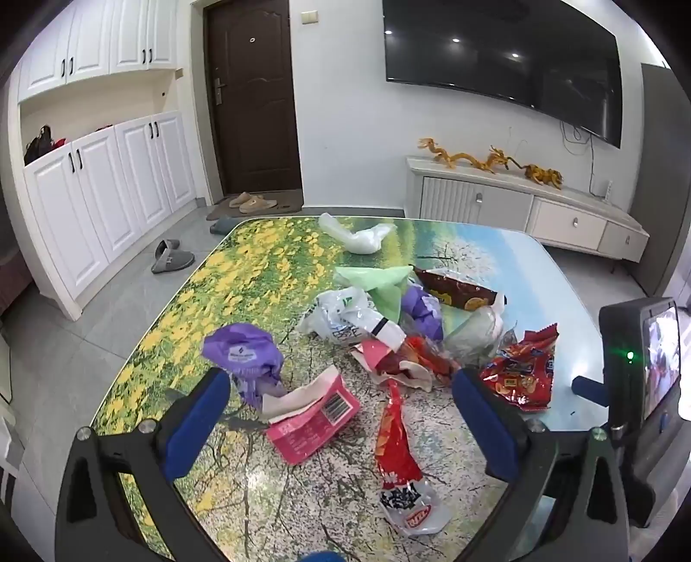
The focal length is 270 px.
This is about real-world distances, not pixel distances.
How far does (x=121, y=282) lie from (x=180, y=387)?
1.587 m

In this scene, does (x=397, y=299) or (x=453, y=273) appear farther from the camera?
(x=453, y=273)

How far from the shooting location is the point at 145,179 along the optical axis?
137.3 centimetres

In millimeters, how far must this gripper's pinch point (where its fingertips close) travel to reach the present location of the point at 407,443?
78

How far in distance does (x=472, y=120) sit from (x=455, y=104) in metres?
0.121

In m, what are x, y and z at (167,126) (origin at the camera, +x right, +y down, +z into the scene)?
(-1.355, -1.282, 1.427)

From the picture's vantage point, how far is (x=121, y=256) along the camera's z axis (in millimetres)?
1288

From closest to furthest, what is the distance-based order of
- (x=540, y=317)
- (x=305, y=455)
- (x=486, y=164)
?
(x=305, y=455), (x=540, y=317), (x=486, y=164)

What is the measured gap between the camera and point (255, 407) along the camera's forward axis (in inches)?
7.62

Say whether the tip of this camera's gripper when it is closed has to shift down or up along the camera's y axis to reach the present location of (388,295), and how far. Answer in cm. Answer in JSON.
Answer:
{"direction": "up", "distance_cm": 3.1}

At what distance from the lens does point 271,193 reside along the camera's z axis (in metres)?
2.061

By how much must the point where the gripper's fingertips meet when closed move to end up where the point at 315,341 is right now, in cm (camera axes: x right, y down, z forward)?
(-2.6, 1.4, 12.3)

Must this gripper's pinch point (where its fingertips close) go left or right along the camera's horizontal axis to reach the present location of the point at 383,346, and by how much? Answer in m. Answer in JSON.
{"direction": "right", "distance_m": 0.032}

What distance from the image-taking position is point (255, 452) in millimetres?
166

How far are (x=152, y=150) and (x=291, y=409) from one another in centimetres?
210.7

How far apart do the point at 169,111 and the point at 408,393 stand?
2548 mm

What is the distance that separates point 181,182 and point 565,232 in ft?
8.912

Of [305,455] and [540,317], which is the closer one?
[305,455]

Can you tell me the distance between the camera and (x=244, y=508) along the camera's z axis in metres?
0.129

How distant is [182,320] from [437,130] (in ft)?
4.576

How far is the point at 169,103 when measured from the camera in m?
1.442

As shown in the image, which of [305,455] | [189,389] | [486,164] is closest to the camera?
[305,455]

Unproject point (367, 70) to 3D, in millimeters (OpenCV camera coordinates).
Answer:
(129, -1112, 987)

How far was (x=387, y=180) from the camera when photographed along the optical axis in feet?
4.465

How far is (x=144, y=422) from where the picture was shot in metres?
0.060

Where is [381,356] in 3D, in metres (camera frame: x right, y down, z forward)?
(0.030, 0.050, 0.196)

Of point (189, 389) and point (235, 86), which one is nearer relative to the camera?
point (189, 389)
